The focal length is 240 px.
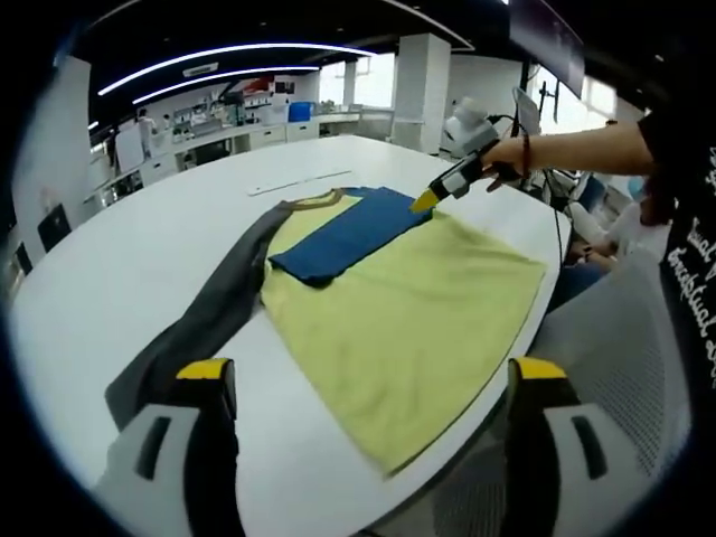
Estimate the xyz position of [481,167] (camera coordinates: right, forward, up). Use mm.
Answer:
(175, 316, 149)

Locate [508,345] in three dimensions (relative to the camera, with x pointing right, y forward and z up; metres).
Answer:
(0.153, 0.216, -0.090)

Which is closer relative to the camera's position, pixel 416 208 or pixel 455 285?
pixel 455 285

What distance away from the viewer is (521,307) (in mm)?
259

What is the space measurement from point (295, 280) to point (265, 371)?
4.75 inches

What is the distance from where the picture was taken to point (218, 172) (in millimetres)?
669

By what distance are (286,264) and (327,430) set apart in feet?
0.671

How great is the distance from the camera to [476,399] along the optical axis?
0.171 metres

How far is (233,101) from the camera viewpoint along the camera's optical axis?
415.5cm

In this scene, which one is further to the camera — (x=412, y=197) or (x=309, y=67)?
(x=309, y=67)

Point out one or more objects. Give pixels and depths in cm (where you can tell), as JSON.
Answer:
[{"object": "thin pale strip", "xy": [297, 182], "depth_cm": 55.2}, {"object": "yellow shirt", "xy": [414, 319], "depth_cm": 24.2}, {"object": "white round table", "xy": [133, 257]}, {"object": "grey chair", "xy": [610, 336]}, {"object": "blue sleeve", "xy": [349, 235], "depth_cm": 35.6}]

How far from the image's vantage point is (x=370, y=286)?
0.277m

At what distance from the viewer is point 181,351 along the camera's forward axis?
17.6 cm

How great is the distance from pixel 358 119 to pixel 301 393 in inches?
130.30

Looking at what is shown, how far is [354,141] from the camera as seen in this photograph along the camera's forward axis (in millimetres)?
1063

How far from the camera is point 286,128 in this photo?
6.946 ft

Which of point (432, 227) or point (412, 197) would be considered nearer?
point (432, 227)

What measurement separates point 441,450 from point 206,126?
158.28 inches
